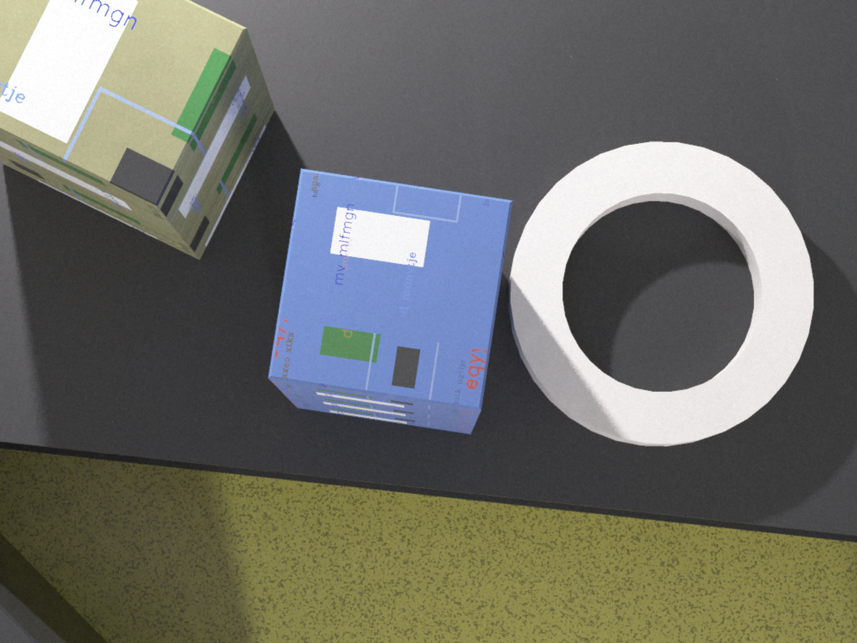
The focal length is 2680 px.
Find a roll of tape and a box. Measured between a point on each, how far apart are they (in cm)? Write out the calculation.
Roll of tape: at (703, 192), depth ~ 102.1 cm
Box: at (389, 300), depth ~ 84.5 cm
Offset across the image ~ 12.4 cm
Depth offset = 102.1 - 84.5 = 17.6 cm
Straight-line distance = sqrt(offset across the image**2 + depth offset**2) = sqrt(12.4**2 + 17.6**2) = 21.5 cm
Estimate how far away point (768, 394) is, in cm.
101.5
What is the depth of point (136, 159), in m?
0.88
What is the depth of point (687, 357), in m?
1.04
